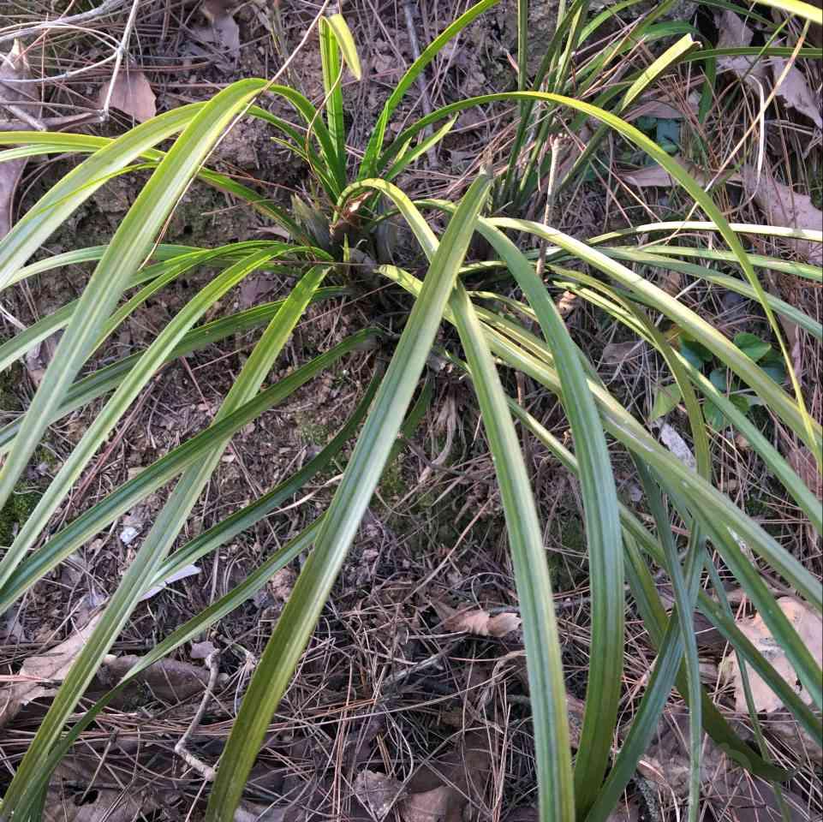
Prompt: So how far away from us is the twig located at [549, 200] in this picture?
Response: It's 577 millimetres away.

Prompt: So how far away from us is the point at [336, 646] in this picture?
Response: It's 681 millimetres away.

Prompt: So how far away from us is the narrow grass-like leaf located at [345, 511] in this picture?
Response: It's 431 millimetres away.

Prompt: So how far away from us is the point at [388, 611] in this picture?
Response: It's 688 millimetres away.

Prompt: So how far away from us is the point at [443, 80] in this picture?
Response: It's 748 millimetres away.

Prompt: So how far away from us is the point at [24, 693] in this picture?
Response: It's 659 millimetres away.

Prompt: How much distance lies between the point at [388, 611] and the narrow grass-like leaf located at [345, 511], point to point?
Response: Roughly 278 millimetres in a straight line.

